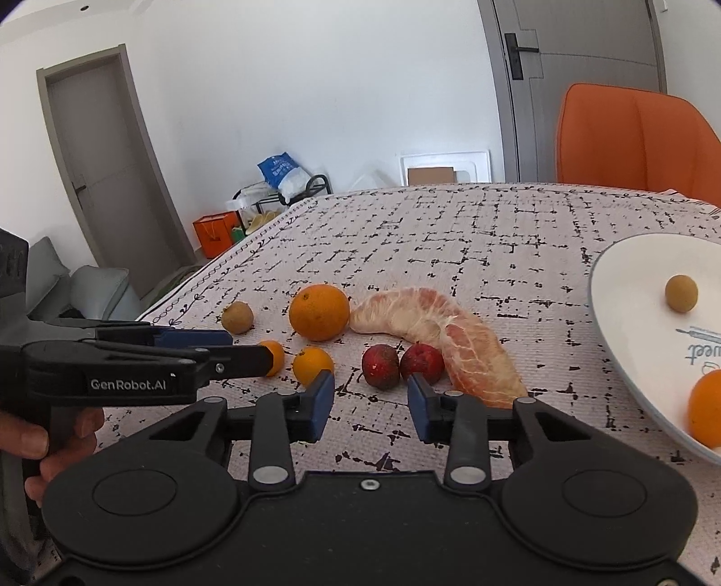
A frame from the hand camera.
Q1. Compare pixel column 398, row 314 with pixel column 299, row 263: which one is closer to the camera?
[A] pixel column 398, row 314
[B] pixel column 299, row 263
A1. [A]

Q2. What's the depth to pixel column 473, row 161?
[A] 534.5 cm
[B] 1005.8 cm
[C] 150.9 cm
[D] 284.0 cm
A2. [C]

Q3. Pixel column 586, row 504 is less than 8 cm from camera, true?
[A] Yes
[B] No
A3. [A]

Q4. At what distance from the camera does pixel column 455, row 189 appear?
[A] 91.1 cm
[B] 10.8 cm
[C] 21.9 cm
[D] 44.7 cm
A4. [D]

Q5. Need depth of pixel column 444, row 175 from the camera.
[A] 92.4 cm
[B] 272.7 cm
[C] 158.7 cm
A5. [C]

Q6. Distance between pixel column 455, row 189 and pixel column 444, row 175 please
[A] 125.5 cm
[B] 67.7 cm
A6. [A]

